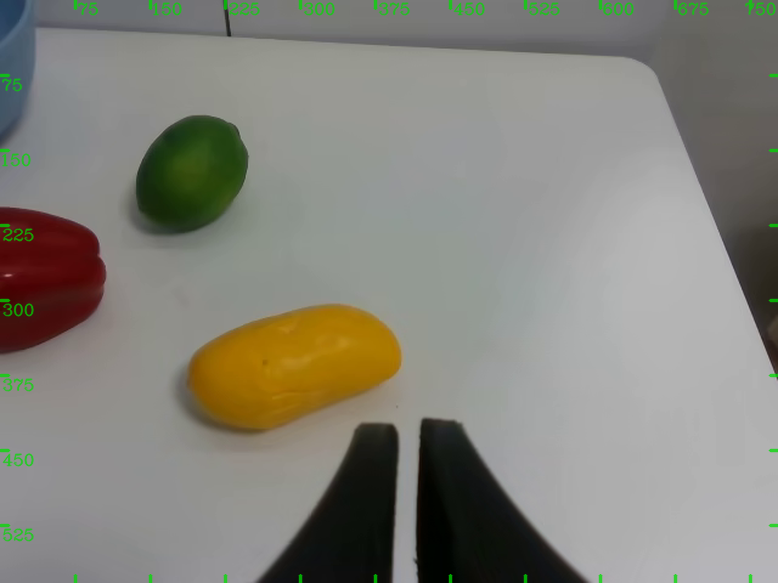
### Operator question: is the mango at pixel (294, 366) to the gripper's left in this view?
Yes.

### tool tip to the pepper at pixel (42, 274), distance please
~0.330 m.

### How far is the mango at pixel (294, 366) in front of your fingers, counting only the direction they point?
~0.230 m.

